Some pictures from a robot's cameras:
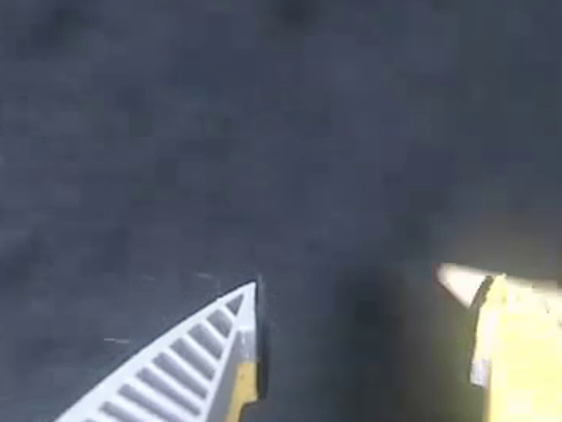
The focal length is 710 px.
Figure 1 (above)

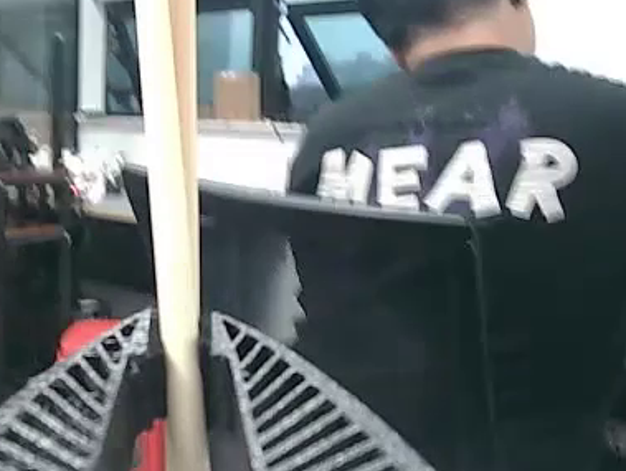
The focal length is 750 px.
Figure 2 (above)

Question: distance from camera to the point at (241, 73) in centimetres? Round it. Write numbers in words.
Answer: Two hundred eighty-three centimetres

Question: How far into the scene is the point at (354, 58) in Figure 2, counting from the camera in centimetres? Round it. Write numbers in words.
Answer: Two hundred seventy-three centimetres

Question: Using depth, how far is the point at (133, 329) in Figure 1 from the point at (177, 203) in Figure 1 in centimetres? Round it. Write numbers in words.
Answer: Three centimetres

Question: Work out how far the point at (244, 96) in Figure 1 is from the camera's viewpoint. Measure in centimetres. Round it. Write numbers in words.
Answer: Seventeen centimetres

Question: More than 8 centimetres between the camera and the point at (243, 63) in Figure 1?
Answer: Yes

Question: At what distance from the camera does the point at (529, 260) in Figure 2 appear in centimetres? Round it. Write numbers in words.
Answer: Sixty-seven centimetres

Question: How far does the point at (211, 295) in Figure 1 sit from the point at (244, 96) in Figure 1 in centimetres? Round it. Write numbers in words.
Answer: Five centimetres

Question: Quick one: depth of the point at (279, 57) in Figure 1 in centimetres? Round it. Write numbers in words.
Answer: Seventeen centimetres

